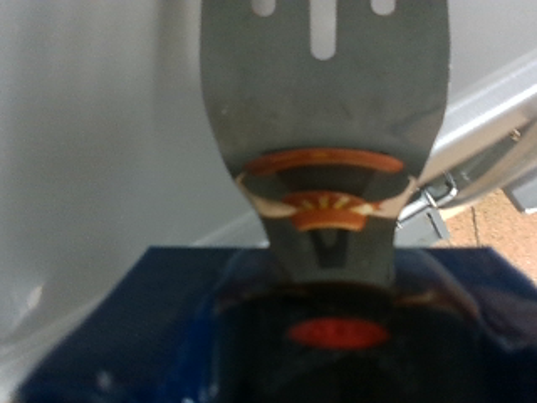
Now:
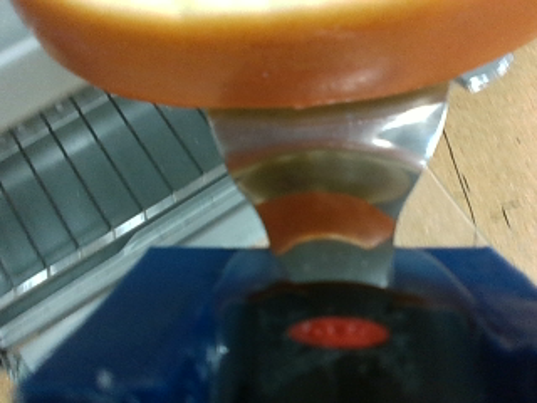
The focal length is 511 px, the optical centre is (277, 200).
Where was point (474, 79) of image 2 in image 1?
[532, 213]
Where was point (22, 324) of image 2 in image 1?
out of view
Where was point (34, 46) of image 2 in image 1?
hidden
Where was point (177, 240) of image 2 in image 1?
hidden
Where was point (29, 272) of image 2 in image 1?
out of view
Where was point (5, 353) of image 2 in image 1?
out of view
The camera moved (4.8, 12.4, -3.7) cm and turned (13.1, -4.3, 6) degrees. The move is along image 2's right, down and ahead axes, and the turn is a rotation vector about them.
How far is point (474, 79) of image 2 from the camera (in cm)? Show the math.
Match in image 1: (532, 213)
Lens distortion: small
Corrected for the turn = (532, 213) rotated by (-13.1, 4.3, -6) degrees = (596, 304)
Parallax in y = 304 - 79 = 225 px
Pixels from centre = 304 - 200 = 104 px
Depth = (focal length * move down - pixels from centre * move ahead) / parallax = (511 * 12.4 - 104 * (-3.7)) / 225 = (6336.4 - (-384.8)) / 225 = 6721.2 / 225 = 29.9 cm
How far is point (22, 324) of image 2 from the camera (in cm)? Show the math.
Match in image 1: out of view, so can't triangulate
Depth by eye ≈ 28.9 cm
